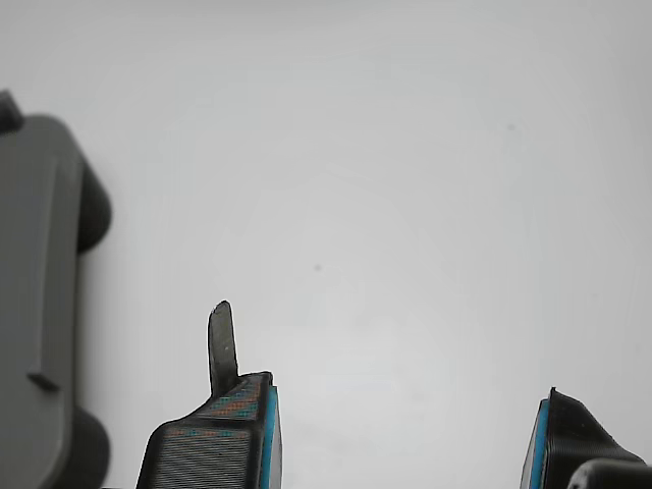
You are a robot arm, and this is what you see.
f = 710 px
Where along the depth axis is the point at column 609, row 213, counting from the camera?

Roughly 12.1 inches.

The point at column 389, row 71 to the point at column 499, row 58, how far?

Roughly 2.4 inches.

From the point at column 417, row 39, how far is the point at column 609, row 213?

Roughly 5.4 inches.

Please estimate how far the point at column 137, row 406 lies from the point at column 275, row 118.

Roughly 6.1 inches.

